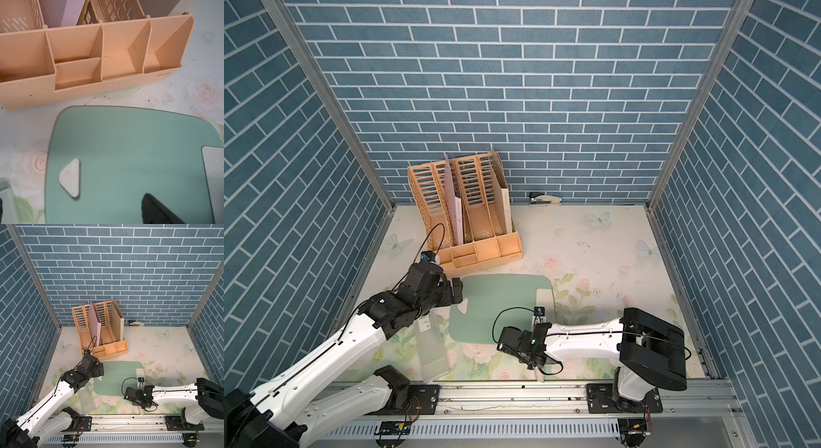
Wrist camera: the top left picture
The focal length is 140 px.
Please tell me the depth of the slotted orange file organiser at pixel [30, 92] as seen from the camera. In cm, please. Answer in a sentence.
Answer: It's about 17.6 centimeters away.
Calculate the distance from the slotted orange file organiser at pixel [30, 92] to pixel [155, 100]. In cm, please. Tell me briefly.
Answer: Straight line: 24.7 centimeters.
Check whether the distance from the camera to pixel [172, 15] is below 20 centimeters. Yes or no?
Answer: no
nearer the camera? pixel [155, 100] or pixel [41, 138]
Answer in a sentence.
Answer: Pixel [41, 138] is nearer.
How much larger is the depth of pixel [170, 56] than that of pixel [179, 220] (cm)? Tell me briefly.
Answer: 24.2 centimeters behind.
